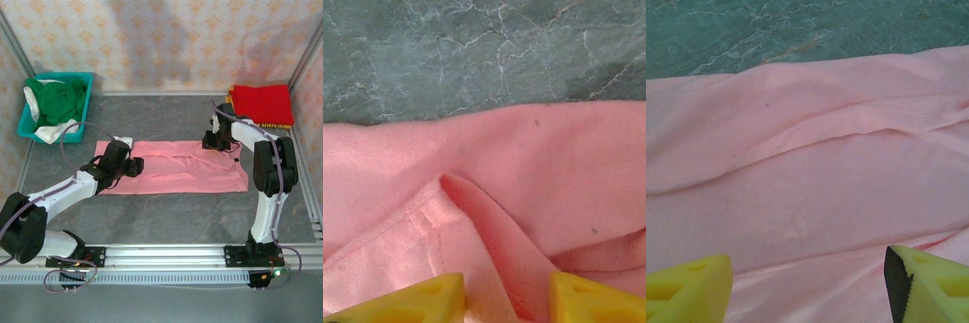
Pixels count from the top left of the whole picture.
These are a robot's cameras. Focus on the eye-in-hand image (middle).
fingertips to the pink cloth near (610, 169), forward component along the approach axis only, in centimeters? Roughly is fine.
around 2 centimeters
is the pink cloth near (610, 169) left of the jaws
nope
